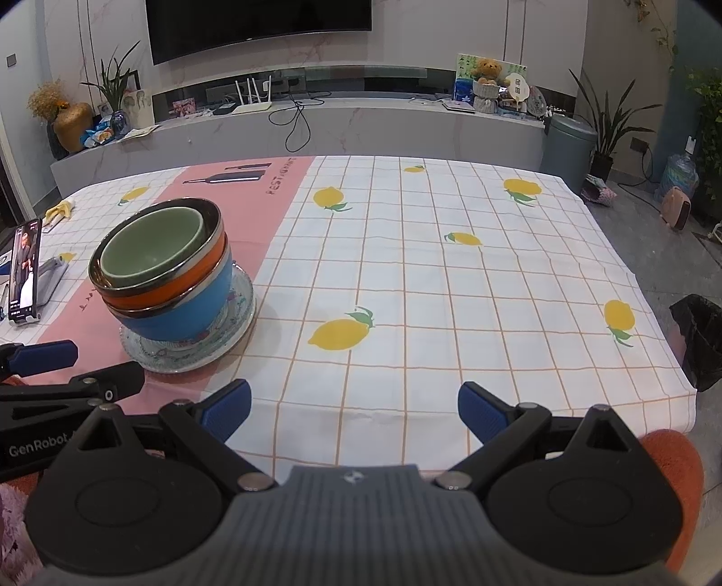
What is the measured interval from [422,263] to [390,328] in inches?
3.39

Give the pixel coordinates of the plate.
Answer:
(190,352)

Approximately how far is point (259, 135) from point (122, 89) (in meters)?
1.06

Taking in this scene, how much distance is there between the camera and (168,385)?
0.684 feet

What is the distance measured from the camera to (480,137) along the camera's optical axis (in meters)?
1.39

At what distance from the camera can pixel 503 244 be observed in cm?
32.8

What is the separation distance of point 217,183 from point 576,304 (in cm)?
49.2

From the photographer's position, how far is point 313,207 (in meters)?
0.39

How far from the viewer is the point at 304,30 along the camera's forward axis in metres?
1.21

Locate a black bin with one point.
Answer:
(700,338)

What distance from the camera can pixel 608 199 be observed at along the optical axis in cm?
129.0

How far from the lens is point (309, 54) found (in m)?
1.37

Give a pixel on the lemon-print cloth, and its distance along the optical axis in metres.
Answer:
(451, 293), 0.274 metres

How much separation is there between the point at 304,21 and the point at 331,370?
169.6 centimetres

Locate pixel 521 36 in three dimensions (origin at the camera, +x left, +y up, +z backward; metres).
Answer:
(-0.843, 1.369, -1.166)

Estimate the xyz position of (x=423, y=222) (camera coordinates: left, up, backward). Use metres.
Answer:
(-0.073, 0.088, -0.357)

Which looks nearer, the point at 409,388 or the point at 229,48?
the point at 409,388

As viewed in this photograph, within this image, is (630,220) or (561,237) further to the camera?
(630,220)

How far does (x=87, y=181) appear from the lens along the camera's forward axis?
160.8 cm

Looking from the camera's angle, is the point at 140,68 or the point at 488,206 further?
the point at 140,68

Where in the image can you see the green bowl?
[151,246]
